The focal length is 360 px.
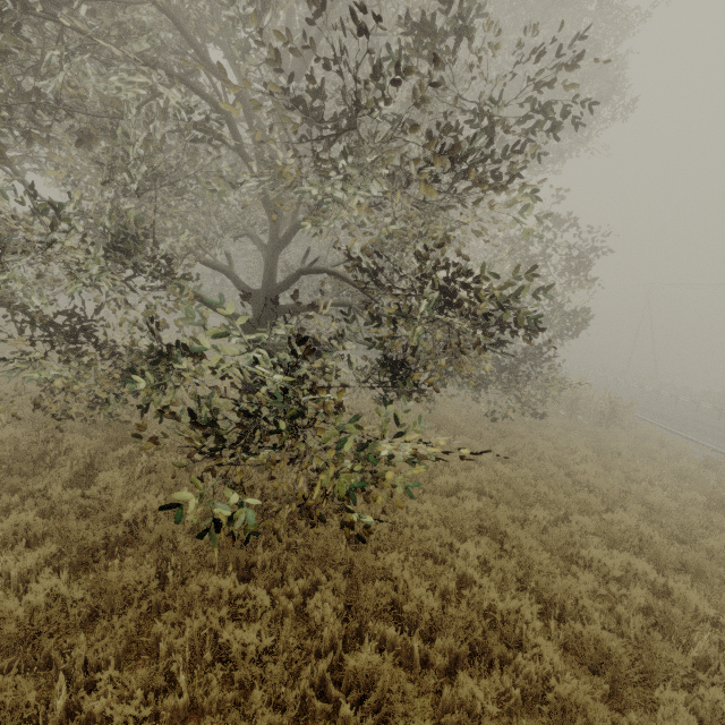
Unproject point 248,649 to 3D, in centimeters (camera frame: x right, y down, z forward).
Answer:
(-125, 314, 397)

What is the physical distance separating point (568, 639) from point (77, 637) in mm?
6224

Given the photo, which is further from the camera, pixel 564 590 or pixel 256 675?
pixel 564 590

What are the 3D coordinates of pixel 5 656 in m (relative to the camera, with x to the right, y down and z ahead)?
(-3.66, 3.01, 3.71)

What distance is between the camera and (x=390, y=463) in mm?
4820

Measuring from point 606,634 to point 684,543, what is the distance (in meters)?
5.29

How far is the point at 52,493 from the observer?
19.8ft

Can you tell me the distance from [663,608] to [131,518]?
845cm

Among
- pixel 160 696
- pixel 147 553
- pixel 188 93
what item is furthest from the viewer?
pixel 188 93

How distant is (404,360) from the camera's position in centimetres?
580

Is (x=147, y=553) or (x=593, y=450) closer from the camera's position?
(x=147, y=553)

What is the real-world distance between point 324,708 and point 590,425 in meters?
18.0

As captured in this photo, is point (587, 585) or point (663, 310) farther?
point (663, 310)

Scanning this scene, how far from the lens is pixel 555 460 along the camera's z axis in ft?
36.8

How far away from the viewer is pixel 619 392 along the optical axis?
3097 cm

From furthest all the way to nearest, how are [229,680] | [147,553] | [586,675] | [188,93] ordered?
[188,93], [147,553], [586,675], [229,680]

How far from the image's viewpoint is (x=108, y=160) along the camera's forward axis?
568 centimetres

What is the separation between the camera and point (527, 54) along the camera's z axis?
12.1 metres

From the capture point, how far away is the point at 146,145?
5.68 m

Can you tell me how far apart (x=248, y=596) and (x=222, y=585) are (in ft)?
1.46

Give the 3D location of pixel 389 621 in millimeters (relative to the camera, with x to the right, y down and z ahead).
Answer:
(353, 3428, 4801)

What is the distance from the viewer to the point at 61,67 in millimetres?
4766
